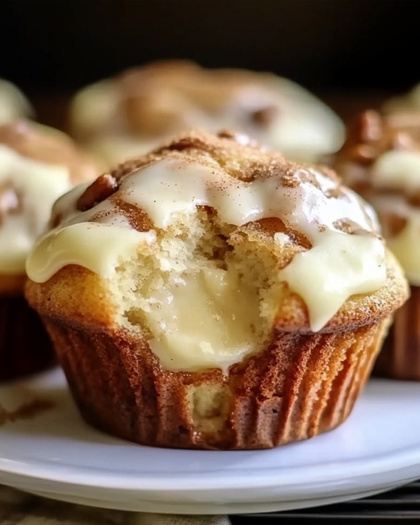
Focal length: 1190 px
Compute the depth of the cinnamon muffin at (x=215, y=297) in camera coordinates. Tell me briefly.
Roughly 0.240 m from the viewpoint.
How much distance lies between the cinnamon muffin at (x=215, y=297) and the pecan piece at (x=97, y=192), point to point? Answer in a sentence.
It comes to 0.036 m.
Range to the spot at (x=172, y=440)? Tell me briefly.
Looks like 0.249 m.
